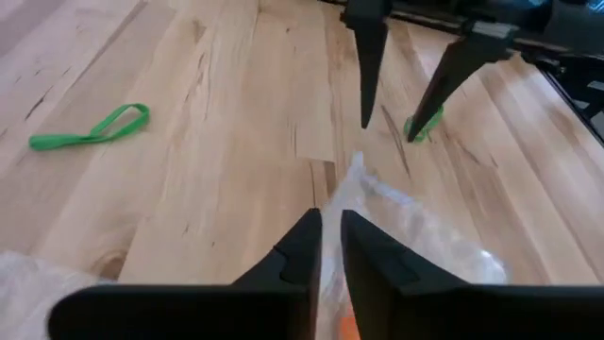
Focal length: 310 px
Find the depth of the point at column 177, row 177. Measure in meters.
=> 0.217 m
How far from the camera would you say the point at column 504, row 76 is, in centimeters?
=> 45.6 cm
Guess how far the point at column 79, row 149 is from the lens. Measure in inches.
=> 8.4 in
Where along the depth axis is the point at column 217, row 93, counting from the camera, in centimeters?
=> 28.1 cm
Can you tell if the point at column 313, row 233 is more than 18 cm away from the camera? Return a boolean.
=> false
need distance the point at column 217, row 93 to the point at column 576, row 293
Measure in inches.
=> 11.2 in
